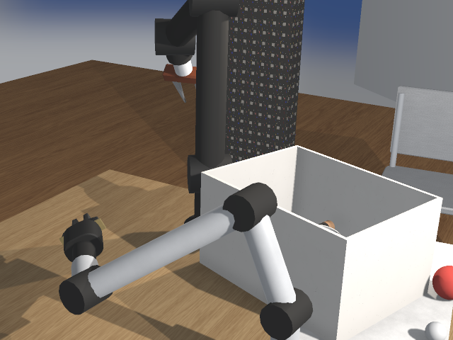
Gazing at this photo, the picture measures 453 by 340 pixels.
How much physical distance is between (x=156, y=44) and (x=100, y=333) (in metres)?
0.75

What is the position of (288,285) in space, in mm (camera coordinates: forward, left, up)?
(1060, -99, -185)

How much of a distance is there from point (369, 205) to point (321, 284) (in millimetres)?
318

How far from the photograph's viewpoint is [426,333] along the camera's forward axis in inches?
48.57

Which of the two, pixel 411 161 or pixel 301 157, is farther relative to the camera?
pixel 411 161

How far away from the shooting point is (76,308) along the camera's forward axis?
1.09 meters

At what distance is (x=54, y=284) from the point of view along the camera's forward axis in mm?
1395

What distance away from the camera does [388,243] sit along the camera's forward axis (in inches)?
48.77

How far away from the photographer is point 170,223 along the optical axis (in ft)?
5.52

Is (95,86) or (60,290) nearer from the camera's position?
(60,290)

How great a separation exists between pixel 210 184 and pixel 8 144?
360.1 centimetres

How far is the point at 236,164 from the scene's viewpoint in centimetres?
147.5

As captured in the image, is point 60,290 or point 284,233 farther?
point 284,233

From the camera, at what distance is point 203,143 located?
1.51 metres

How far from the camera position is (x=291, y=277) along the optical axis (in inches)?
50.09

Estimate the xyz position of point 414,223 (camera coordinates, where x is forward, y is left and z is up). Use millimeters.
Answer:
(1281, -364, -103)

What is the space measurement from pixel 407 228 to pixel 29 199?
2.93 m
